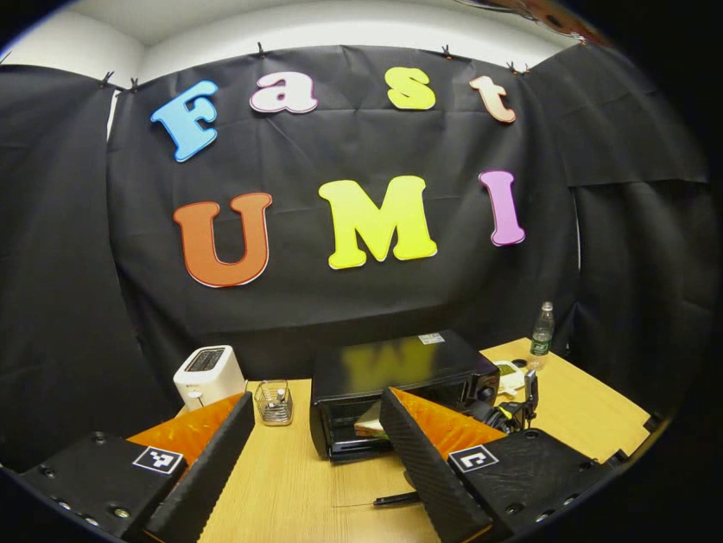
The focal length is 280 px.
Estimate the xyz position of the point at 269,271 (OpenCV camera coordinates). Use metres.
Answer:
(-0.241, -0.002, 0.693)

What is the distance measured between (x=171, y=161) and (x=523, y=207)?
113.6cm

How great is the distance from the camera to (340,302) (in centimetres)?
72.9

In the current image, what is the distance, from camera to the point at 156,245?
622mm

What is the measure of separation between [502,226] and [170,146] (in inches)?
41.81

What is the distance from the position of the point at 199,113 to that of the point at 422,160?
2.331 ft

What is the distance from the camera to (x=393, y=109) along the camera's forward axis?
0.721 metres

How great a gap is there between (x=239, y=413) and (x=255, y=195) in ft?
2.238

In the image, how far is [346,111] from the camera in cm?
69.7

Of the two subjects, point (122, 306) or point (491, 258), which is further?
point (491, 258)

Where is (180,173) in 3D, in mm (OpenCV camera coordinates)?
(-506, -330, 621)

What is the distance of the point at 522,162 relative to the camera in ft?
2.528

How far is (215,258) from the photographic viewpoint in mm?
664

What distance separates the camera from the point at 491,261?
79.1cm

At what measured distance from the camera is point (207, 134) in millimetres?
629

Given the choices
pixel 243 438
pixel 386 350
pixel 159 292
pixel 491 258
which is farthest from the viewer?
pixel 491 258

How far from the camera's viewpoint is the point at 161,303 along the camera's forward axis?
63.9cm

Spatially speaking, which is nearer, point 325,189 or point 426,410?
point 426,410

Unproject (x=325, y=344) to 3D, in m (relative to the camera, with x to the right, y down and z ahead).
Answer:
(-0.096, 0.227, 0.725)

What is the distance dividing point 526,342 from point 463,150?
69.9 cm

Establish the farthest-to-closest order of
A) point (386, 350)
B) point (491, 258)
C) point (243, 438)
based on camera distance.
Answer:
point (491, 258), point (386, 350), point (243, 438)

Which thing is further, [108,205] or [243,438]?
[108,205]

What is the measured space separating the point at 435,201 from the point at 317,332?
1.767 ft
